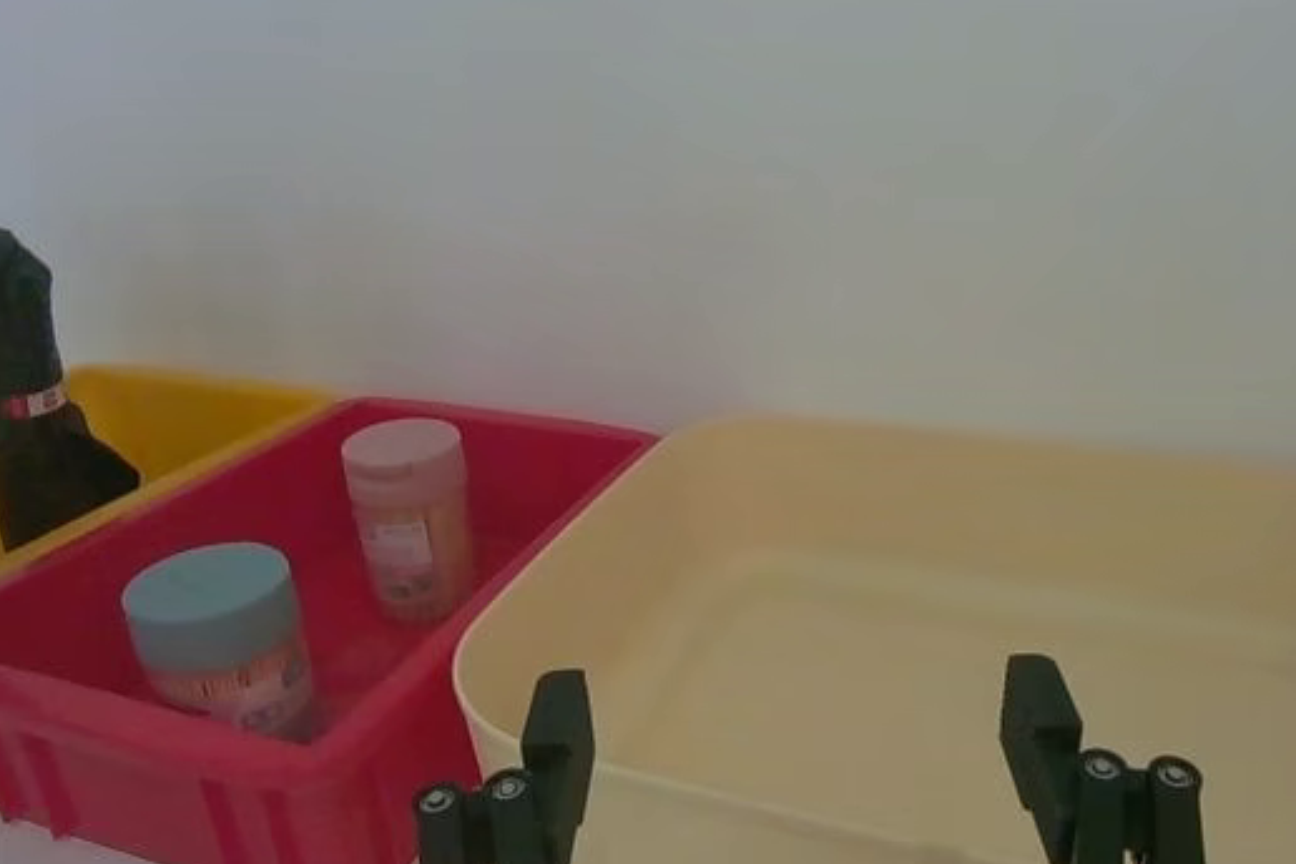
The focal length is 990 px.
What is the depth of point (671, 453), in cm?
44.2
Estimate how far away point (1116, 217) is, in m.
0.40
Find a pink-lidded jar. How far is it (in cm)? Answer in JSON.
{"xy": [405, 465], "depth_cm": 40.6}
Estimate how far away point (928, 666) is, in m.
0.42
